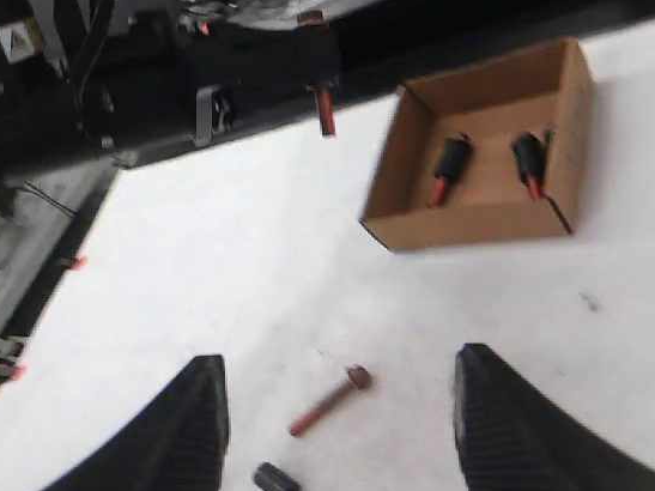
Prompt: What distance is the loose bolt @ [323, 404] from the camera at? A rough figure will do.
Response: It's about 0.44m away.

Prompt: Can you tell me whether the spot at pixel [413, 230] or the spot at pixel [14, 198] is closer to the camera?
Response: The spot at pixel [413, 230] is in front.

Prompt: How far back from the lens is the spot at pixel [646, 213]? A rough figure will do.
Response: 0.38m, roughly.

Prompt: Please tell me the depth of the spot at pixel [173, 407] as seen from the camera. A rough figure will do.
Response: Roughly 0.10m.

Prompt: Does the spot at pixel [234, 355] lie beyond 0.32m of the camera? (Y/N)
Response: Y

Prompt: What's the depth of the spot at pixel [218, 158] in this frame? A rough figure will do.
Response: Depth: 0.74m.

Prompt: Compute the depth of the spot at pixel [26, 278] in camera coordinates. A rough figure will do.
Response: It's 2.55m away.

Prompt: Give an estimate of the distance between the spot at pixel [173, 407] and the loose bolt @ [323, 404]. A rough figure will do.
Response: Roughly 0.36m in a straight line.

